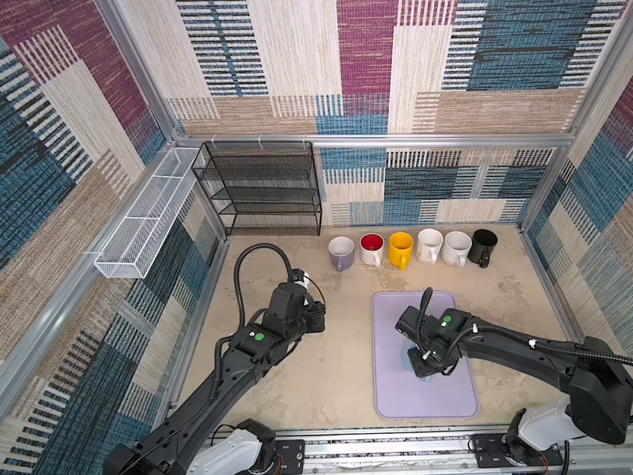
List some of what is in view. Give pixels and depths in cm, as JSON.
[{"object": "black mug", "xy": [484, 240], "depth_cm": 107.0}, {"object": "yellow mug", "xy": [401, 243], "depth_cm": 109.2}, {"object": "white tall mug", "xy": [430, 239], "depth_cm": 107.8}, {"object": "white speckled mug", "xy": [457, 244], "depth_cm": 111.1}, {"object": "purple mug", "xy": [341, 248], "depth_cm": 109.7}, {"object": "white mug dark rim", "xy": [372, 244], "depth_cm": 110.9}]
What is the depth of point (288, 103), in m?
0.889
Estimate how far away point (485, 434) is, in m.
0.773
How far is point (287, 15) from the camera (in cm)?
72.4
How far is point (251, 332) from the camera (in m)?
0.558
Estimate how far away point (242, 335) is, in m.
0.551
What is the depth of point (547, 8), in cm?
72.9
